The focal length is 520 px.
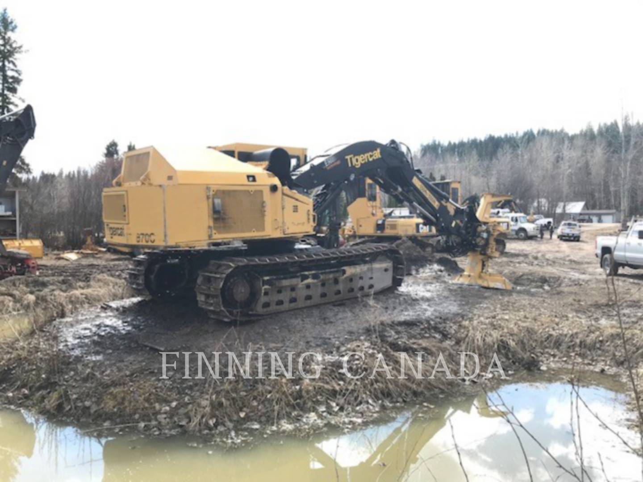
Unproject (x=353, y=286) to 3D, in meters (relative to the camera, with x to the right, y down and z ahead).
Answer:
(0.65, 0.92, 10.45)

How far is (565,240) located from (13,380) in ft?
102

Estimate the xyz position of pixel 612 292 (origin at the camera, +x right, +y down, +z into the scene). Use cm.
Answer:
(629, 112, 1119)

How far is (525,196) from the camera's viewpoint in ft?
186

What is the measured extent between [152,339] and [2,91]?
74.9 feet

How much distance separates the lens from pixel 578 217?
2229 inches

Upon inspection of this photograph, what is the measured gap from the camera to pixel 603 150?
227 feet

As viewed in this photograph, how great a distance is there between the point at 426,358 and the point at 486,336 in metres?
1.28

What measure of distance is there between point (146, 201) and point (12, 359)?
291cm

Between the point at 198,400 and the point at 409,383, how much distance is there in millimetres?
2618

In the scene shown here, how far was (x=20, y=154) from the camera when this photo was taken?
1254cm

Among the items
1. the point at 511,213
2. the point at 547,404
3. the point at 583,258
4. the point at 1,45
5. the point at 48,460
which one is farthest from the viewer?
the point at 511,213

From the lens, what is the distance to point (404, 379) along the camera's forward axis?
6660 mm

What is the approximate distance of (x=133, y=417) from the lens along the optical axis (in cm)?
586

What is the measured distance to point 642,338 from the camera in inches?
295

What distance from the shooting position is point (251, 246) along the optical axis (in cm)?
922

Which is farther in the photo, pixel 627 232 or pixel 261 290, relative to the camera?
pixel 627 232

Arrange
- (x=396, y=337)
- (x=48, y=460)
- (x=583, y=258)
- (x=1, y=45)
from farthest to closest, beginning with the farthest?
1. (x=1, y=45)
2. (x=583, y=258)
3. (x=396, y=337)
4. (x=48, y=460)

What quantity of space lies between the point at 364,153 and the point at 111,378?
6.85 meters

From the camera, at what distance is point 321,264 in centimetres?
993

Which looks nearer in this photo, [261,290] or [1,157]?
[261,290]

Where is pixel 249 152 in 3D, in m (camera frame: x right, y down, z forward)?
(-1.39, -1.72, 10.02)

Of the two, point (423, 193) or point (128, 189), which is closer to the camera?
point (128, 189)
